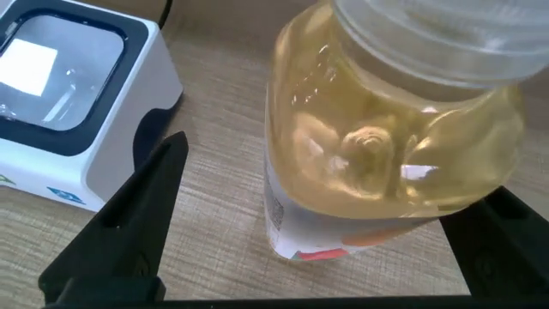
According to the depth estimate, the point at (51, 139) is 14.9 centimeters from the camera.
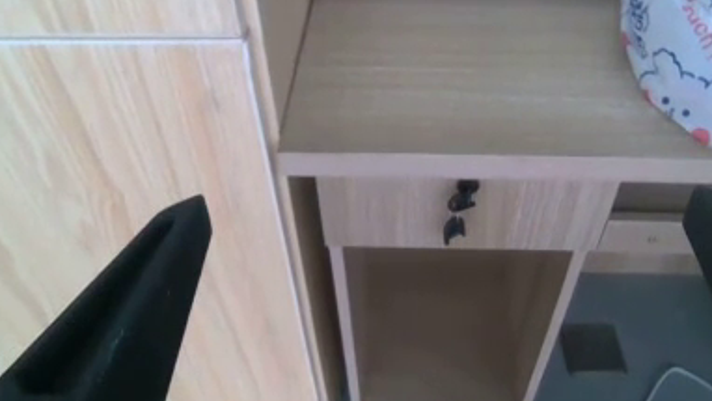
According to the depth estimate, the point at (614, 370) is 103.5 centimeters from the camera.
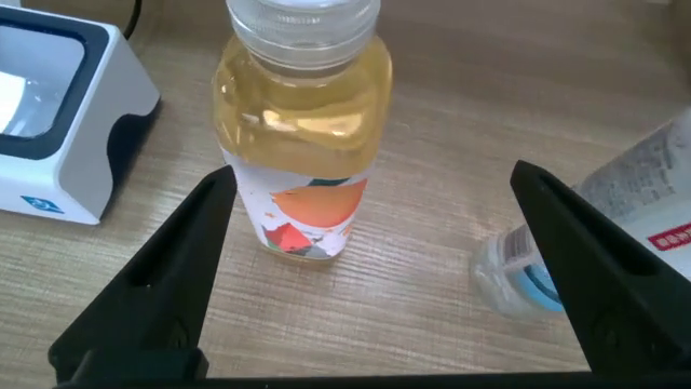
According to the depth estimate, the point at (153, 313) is 6.9 centimeters from the camera.
